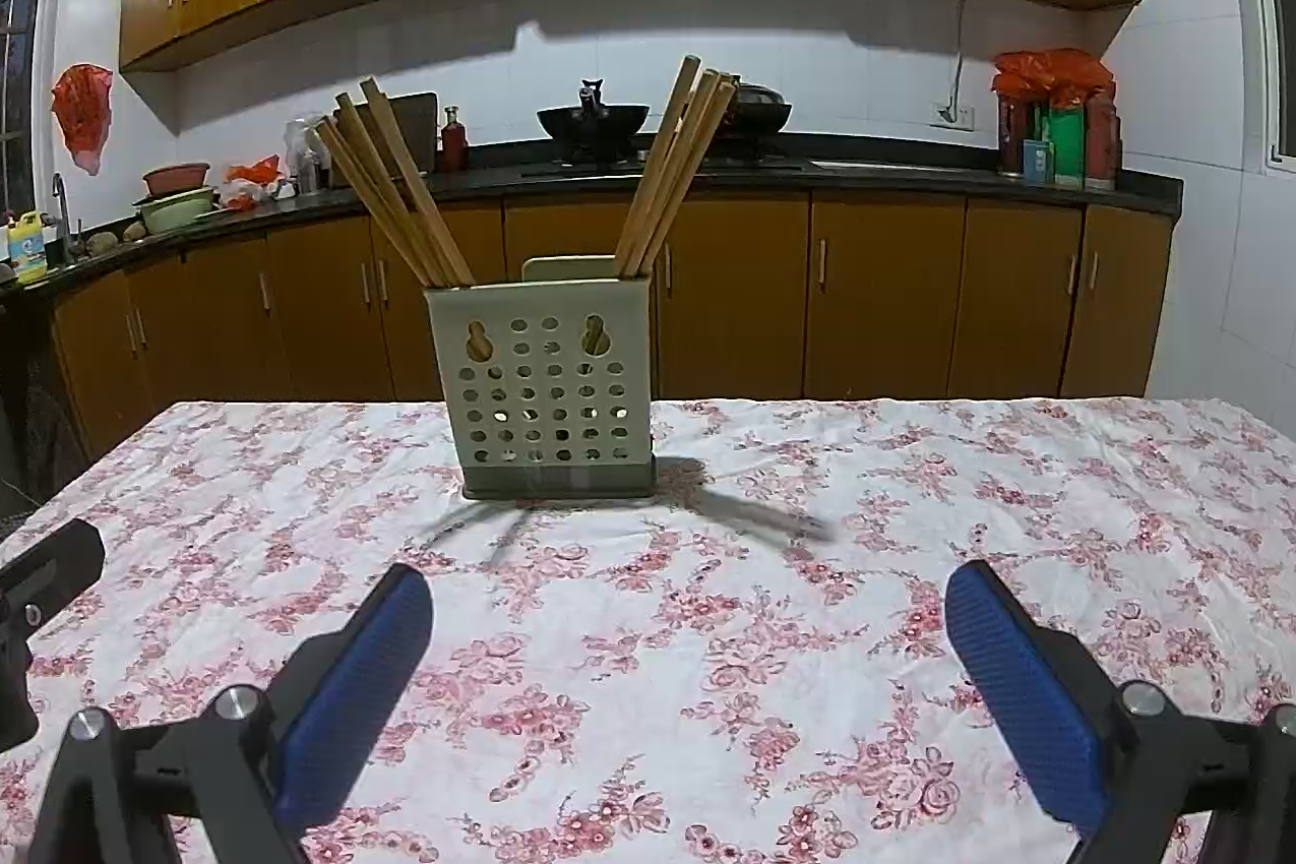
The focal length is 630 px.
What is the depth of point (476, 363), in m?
0.359
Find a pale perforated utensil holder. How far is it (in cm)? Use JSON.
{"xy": [544, 361], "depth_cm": 36.1}
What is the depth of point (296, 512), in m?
0.369
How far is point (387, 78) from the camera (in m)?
1.810
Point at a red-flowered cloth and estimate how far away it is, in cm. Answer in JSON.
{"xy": [691, 783], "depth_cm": 20.8}
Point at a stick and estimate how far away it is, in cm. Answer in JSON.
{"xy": [431, 219], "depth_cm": 31.0}
